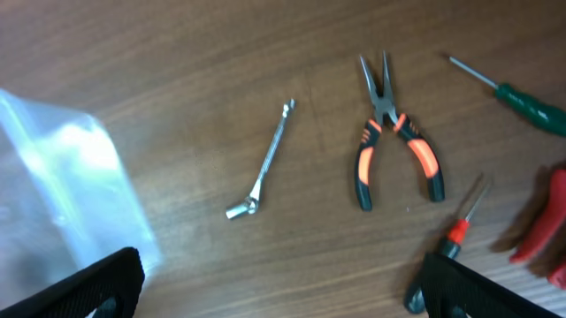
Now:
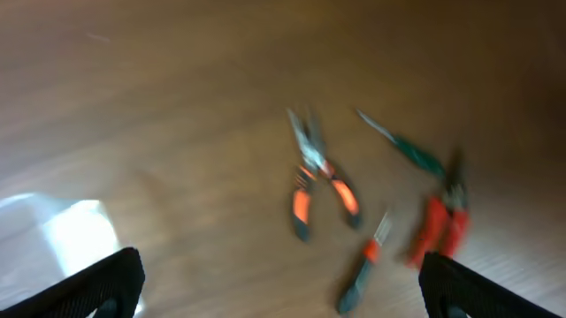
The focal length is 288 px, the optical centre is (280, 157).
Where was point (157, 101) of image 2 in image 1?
[213, 46]
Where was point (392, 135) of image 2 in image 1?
[498, 87]
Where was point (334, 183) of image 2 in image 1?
[412, 143]
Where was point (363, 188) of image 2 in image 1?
[449, 151]
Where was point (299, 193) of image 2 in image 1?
[365, 153]
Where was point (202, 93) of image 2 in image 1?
[259, 37]
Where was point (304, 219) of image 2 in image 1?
[367, 183]
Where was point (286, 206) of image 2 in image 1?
[349, 168]
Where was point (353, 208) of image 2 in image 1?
[435, 176]
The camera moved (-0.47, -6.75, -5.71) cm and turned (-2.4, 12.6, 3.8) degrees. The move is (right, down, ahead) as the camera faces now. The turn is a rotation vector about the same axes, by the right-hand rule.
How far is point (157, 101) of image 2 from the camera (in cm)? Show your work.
Match in image 1: (213, 46)
Lens distortion: small
Without the rotation = (213, 46) rotated by (2.4, -12.6, -3.8) degrees = (131, 29)
Disparity in y = 29 - 101 = -72 px
Pixels from centre = 29 - 157 = -128 px
Depth = (focal length · move down - pixels from centre · move ahead) / disparity = (288 · (-6.75) - (-128) · (-5.71)) / (-72) = (-1944 - 730.88) / (-72) = -2674.88 / (-72) = 37.2 cm
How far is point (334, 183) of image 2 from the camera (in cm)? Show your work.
Match in image 1: (412, 143)
Lens distortion: small
Without the rotation = (412, 143) rotated by (2.4, -12.6, -3.8) degrees = (340, 126)
Disparity in y = 126 - 183 = -57 px
Pixels from centre = 126 - 157 = -31 px
Depth = (focal length · move down - pixels from centre · move ahead) / disparity = (288 · (-6.75) - (-31) · (-5.71)) / (-57) = (-1944 - 177.01) / (-57) = -2121.01 / (-57) = 37.2 cm
